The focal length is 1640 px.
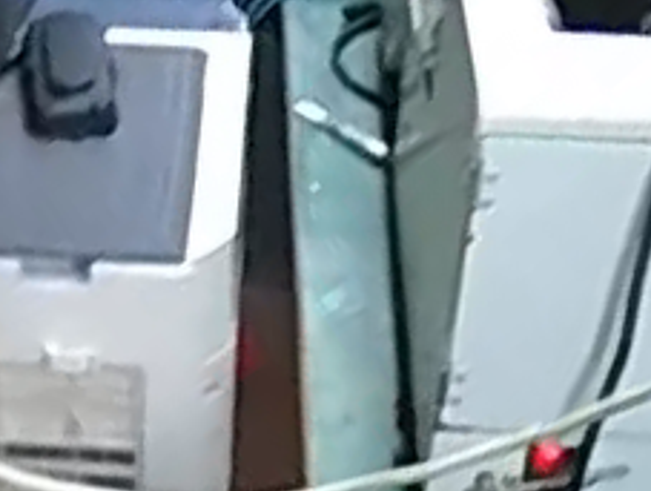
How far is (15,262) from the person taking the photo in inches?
34.74

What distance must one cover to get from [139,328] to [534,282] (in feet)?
0.757

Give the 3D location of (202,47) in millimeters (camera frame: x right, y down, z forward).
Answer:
(-79, -127, 1047)

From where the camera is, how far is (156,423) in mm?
964

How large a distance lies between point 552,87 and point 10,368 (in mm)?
353

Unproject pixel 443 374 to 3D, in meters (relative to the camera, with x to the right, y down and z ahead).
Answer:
(0.060, 0.066, 0.845)

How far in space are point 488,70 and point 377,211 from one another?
42.3cm

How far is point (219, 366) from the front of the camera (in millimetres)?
947

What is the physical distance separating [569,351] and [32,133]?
0.343 meters

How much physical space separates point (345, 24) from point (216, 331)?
48.7 centimetres

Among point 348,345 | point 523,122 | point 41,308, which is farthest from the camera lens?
point 348,345

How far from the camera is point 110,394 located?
0.947 metres

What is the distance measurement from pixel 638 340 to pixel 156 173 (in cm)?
30.5

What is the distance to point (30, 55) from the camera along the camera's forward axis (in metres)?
0.996

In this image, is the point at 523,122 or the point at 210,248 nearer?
the point at 523,122

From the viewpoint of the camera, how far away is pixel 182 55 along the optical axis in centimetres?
103.7

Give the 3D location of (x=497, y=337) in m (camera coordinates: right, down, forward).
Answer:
(0.086, 0.046, 0.836)

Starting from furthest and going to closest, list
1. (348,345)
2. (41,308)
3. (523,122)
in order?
(348,345) > (41,308) > (523,122)

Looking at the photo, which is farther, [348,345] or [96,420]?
[348,345]

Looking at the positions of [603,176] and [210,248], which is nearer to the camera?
[603,176]

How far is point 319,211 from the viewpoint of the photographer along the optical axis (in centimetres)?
118.0

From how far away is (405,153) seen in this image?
3.978ft

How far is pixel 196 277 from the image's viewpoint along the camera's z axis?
89.5 centimetres
